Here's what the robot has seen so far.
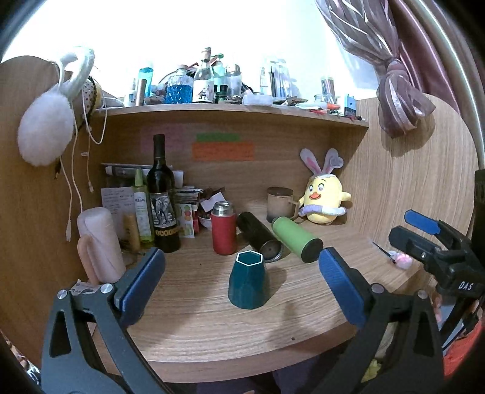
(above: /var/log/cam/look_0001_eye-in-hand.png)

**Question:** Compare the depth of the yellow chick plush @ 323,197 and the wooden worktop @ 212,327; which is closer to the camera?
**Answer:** wooden worktop

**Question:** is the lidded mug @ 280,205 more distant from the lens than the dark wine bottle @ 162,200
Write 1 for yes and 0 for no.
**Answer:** 1

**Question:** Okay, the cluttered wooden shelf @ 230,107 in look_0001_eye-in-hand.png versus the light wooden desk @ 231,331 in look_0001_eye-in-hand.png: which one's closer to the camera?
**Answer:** light wooden desk

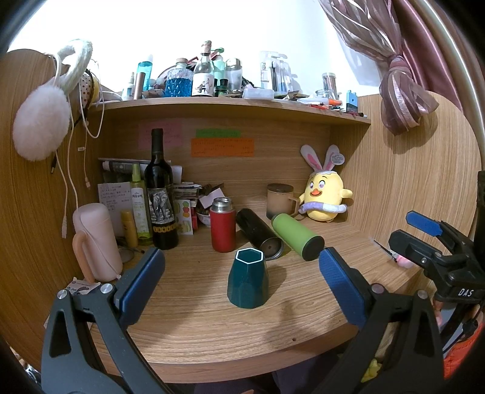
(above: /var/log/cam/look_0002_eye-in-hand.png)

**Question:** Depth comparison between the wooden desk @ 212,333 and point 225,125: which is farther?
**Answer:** point 225,125

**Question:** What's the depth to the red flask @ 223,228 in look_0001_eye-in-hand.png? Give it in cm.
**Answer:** 42.7

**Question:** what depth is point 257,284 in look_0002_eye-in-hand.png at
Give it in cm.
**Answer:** 26.4

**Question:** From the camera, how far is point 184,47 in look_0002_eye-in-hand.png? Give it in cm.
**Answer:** 46.8

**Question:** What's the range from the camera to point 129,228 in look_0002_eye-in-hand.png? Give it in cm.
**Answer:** 40.9

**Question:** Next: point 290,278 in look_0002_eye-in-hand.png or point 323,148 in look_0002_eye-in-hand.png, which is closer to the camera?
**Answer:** point 290,278 in look_0002_eye-in-hand.png

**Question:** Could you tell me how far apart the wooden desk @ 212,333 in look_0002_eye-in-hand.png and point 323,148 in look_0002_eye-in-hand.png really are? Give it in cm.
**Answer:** 71.1

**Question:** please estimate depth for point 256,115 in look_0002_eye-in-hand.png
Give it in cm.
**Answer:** 49.8

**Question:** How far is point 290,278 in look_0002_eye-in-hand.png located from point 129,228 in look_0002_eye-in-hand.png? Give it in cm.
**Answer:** 40.6

